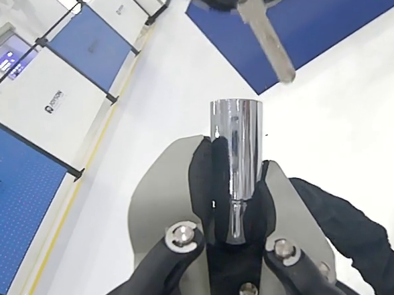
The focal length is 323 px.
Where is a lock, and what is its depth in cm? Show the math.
Position in the image: (235, 144)
Edge pixels: (235, 98), (235, 242)
Apparent span = 242 - 98 = 144 px
Actual span ≈ 5.1 cm
Depth = focal length · actual span / apparent span = 323 · 5.1 / 144 = 11.4 cm
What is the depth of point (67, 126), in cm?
364.5
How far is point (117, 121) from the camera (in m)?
3.718
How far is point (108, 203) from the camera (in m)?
2.506
